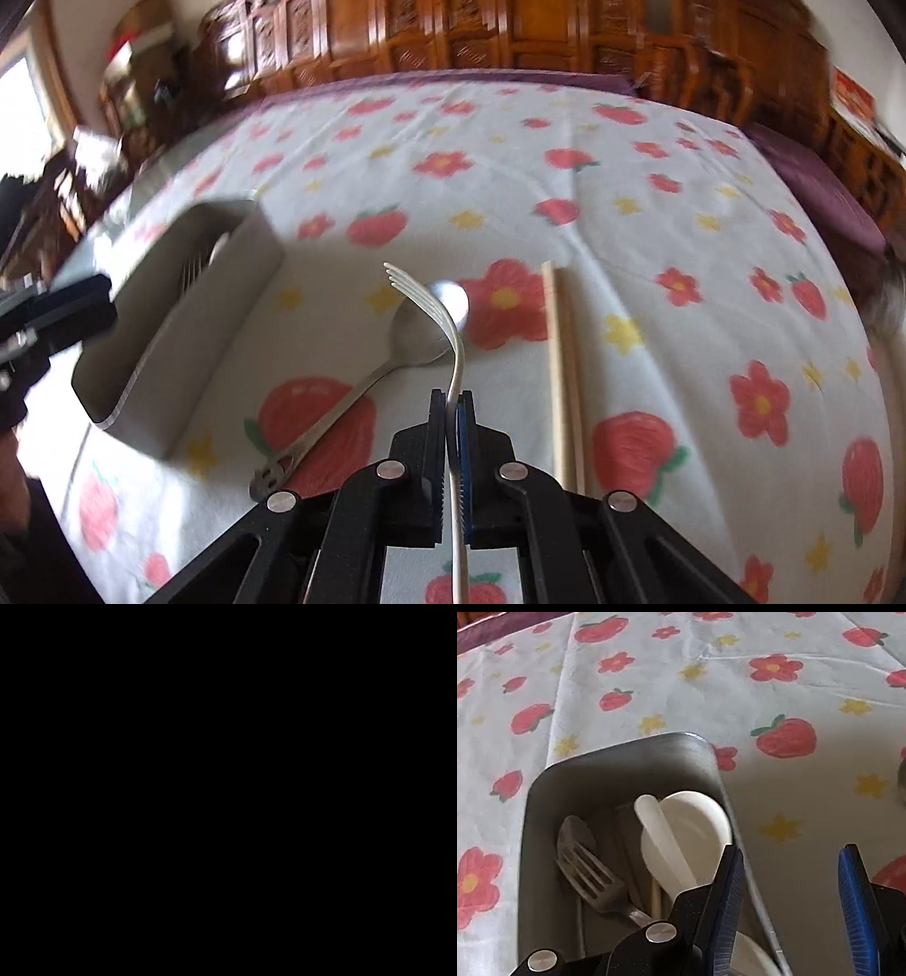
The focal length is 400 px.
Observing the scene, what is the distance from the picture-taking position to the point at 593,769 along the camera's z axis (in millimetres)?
262

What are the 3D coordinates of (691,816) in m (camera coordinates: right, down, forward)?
(0.006, 0.013, 0.241)

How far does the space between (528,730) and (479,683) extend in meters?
0.195

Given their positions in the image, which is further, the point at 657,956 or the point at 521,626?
the point at 521,626

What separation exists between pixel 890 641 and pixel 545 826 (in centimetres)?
39.6

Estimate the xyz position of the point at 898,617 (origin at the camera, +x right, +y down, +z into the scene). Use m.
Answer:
(0.267, -0.227, 0.418)

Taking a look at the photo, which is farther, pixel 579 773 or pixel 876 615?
pixel 876 615

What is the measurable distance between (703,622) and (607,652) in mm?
129

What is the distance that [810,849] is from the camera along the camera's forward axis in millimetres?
238

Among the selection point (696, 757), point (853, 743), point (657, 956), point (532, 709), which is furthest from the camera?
point (532, 709)

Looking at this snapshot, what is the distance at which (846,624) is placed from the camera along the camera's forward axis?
1.384 feet

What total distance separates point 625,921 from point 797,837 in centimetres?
12.0

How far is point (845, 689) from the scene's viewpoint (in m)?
0.337

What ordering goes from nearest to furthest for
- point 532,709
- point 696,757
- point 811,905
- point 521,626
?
point 811,905
point 696,757
point 532,709
point 521,626

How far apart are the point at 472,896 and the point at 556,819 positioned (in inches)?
3.86

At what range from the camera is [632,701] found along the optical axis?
0.387 meters

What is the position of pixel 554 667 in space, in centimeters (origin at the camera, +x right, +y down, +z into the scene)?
(-16.8, -15.2, 47.5)

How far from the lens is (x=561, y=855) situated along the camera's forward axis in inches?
10.17

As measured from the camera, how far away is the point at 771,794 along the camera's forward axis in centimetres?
27.5

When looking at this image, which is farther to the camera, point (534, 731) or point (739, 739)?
point (534, 731)

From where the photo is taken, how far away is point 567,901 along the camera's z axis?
0.246 m

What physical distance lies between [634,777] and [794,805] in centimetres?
11.0

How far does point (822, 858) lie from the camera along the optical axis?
0.233m
